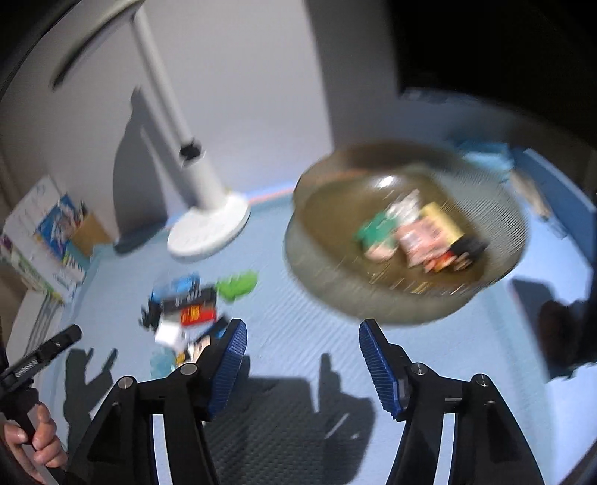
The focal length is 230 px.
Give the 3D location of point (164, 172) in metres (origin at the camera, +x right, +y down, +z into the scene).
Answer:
(-0.278, -0.186, 0.390)

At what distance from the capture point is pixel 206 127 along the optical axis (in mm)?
332

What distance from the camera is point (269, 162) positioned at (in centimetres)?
39.8

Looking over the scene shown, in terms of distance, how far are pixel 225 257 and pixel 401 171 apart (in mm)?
297

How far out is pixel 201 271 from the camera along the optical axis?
0.307 meters

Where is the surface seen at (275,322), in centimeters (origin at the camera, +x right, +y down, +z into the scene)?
(-2.6, 6.1, 23.1)

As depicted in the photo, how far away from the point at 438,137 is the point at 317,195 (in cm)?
31.1

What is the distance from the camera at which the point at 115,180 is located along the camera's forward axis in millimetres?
376

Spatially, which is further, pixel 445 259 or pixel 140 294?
pixel 140 294

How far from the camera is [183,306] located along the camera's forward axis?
0.257 metres

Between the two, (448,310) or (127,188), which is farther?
(127,188)

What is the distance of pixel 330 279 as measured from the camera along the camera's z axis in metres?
0.251

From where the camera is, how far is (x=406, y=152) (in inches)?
11.85

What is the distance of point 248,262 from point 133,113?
38.0 cm

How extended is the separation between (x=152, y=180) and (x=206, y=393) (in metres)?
0.488

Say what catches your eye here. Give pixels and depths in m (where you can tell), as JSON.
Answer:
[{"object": "ribbed amber glass plate", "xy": [321, 268]}, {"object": "pink packet", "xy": [418, 241], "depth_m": 0.231}, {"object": "small dark toy", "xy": [464, 250], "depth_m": 0.193}, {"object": "yellow bar", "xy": [441, 219], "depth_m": 0.253}]

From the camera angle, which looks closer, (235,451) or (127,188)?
(235,451)

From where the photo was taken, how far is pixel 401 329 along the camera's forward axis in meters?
0.194
